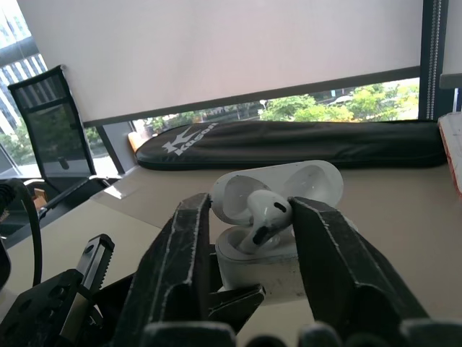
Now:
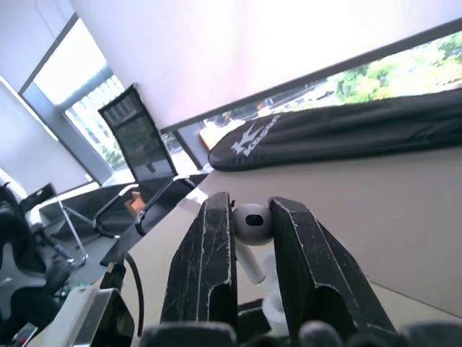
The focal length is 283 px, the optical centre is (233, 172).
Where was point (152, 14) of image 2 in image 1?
out of view
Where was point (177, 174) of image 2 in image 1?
[94, 173]
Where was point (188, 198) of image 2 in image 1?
[105, 192]
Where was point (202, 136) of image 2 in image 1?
[130, 139]
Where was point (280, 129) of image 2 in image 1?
[216, 135]
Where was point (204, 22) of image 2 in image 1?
[155, 19]
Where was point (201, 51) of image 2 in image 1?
[145, 48]
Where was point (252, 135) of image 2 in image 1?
[186, 138]
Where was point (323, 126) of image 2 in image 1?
[258, 137]
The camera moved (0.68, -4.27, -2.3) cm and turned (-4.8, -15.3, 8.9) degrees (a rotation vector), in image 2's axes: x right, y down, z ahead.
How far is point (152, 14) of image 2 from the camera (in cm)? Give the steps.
Same point in image 1: out of view, so can't triangulate
Depth by eye ≈ 101.5 cm
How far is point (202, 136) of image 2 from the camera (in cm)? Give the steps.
Same point in image 1: (130, 139)
Lens distortion: small
Corrected for the turn = (130, 139) rotated by (4.8, 15.3, -8.9) degrees = (203, 127)
Parallax in y = 127 − 136 = -9 px, too small to triangulate
Depth by eye ≈ 154.3 cm
